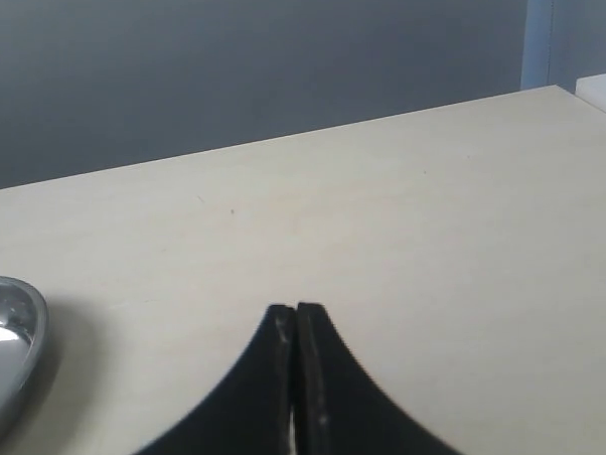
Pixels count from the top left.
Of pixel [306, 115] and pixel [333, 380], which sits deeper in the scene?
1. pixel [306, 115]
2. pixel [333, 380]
1

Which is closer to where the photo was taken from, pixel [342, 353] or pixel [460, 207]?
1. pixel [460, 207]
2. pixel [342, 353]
2

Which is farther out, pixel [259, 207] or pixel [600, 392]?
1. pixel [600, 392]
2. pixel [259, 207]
2

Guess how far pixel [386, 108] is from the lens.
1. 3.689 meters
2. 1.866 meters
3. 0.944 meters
3

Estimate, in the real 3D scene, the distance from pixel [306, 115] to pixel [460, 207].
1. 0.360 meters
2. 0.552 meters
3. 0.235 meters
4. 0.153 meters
2

